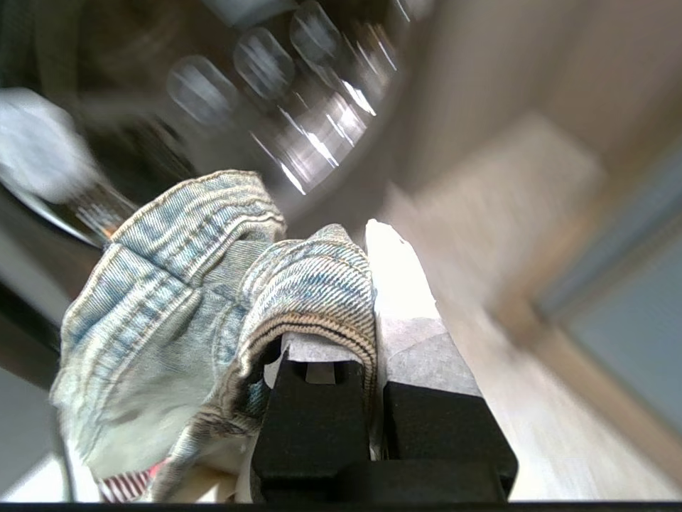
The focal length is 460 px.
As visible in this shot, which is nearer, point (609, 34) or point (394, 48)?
point (394, 48)

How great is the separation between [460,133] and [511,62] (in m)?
0.16

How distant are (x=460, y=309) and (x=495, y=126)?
0.44 metres

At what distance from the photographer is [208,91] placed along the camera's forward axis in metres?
0.48

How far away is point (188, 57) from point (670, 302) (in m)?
0.70

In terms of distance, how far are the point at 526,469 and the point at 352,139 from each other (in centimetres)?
66.0

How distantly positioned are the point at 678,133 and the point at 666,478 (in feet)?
2.17

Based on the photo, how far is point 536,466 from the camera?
0.86 metres

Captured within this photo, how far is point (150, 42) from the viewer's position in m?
0.40

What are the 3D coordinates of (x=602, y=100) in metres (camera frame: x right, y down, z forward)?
(0.641, -0.381, 1.167)

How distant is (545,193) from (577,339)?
45.6cm

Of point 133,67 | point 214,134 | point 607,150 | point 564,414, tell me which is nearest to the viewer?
point 133,67

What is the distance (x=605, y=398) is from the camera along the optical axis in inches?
34.05

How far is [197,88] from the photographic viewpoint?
0.47 m

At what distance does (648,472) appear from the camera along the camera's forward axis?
2.839ft

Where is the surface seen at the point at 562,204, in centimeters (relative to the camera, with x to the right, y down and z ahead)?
(54.0, -12.6, 116.1)

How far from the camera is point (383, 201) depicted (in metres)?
1.01

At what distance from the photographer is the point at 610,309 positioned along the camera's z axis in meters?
0.76

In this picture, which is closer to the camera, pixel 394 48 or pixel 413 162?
pixel 394 48

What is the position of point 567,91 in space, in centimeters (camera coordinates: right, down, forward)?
(57.7, -41.9, 120.8)

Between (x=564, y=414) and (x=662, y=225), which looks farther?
(x=564, y=414)

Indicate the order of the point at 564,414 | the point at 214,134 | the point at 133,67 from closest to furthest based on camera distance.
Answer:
the point at 133,67
the point at 214,134
the point at 564,414

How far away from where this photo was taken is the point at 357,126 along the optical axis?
68.5cm
